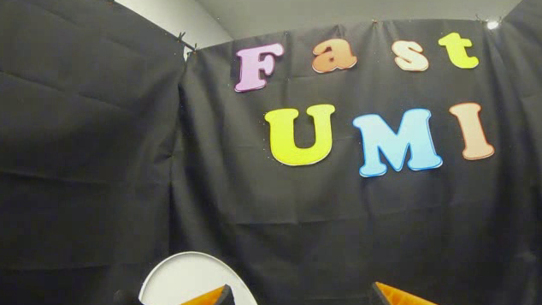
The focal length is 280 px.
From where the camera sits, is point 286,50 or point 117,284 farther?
point 286,50

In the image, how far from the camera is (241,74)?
1381 millimetres

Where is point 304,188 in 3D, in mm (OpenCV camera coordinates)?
(138, 171, 1139)

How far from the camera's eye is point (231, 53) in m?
1.43

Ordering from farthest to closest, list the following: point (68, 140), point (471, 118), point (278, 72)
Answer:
point (278, 72)
point (471, 118)
point (68, 140)

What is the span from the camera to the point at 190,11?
1.95 metres

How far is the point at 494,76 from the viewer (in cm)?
102.8

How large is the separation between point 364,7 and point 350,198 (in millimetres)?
1939

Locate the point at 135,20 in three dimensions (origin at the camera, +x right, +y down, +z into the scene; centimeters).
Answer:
(-72.5, -79.5, 119.1)

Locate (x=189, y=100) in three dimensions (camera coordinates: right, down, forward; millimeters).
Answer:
(-421, -305, 1376)

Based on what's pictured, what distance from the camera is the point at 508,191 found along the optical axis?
0.91 m

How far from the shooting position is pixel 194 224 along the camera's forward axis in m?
1.20

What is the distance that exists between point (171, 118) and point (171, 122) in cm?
2.5

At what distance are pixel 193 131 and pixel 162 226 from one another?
0.53m

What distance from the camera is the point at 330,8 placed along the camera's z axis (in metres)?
2.08

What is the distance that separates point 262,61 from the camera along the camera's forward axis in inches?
54.45

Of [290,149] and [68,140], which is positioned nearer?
[68,140]

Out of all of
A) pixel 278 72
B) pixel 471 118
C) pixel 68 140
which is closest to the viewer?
pixel 68 140

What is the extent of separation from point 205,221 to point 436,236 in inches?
39.81

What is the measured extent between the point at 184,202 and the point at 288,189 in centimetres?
49.4

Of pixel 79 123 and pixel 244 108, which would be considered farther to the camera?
pixel 244 108

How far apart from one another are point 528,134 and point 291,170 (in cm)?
112.7

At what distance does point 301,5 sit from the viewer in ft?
6.92
